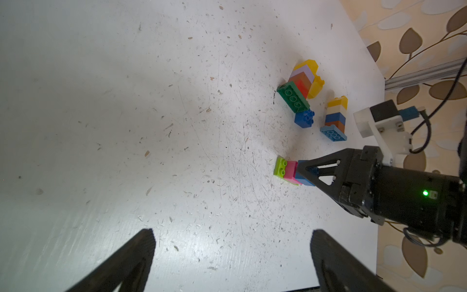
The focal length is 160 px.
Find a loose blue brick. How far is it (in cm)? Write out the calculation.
Pixel: (304, 118)
Edge pixels: (295, 117), (313, 119)
Apparent size = √((313 − 295)² + (119 − 117)²) = 18 px
Physical size ≈ 3.6 cm
Depth = focal length × physical size ÷ apparent size = 160 × 3.6 ÷ 18 = 32.0 cm
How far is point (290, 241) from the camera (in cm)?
30.8
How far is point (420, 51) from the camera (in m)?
0.57
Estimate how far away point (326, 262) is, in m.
0.08
